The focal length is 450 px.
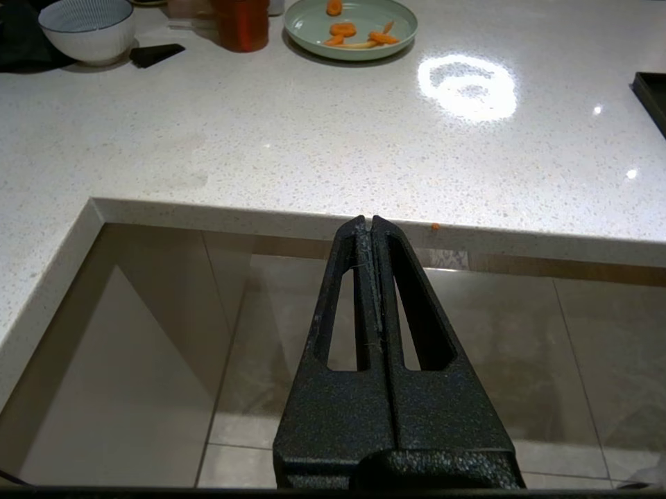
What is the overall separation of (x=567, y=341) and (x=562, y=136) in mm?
980

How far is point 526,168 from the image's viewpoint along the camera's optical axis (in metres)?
0.503

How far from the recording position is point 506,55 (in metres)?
0.675

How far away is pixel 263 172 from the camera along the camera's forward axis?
0.476m

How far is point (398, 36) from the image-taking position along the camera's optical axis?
0.681 m

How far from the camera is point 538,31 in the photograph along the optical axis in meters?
0.731

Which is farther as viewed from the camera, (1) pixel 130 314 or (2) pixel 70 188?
(1) pixel 130 314

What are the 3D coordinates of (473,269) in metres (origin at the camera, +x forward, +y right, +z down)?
(1.497, 0.463, 0.065)

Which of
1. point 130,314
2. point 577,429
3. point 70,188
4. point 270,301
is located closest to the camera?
point 70,188

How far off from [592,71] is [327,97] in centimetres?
39.4

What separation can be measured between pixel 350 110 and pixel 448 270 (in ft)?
3.366

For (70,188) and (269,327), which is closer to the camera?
(70,188)

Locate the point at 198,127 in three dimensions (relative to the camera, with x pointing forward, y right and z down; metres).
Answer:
(0.523, -0.156, -0.141)

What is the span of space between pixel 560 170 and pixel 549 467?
0.907m

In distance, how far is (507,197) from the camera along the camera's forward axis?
0.468 meters

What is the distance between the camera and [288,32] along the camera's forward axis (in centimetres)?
64.4

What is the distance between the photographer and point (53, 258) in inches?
15.41

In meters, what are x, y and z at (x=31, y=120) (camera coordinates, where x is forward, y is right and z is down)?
(0.519, -0.349, -0.150)

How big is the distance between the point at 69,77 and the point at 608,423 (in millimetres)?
1396

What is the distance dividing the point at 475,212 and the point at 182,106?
0.365 metres

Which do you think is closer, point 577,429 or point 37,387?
point 37,387

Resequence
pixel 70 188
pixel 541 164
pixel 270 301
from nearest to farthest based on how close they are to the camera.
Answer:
pixel 70 188
pixel 541 164
pixel 270 301

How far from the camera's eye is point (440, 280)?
1459 mm
